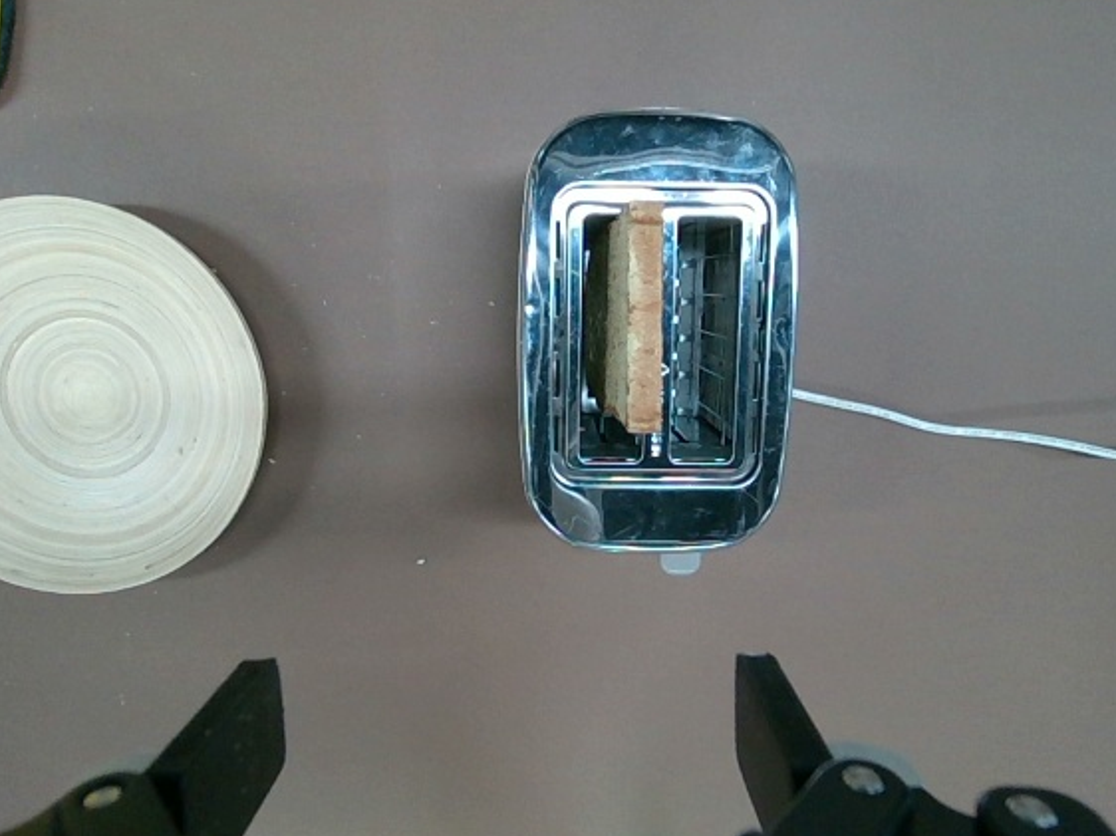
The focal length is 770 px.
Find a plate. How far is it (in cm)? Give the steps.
Pixel: (94, 402)
Endpoints: (93, 203), (93, 590)
Size in the image = 590 - 203 = 387 px
Physical size ~ 29.7 cm
Depth = focal length * physical size / size in the image = 770 * 29.7 / 387 = 59.1 cm
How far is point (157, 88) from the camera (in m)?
0.577
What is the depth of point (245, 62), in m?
0.575
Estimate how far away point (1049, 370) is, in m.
0.612
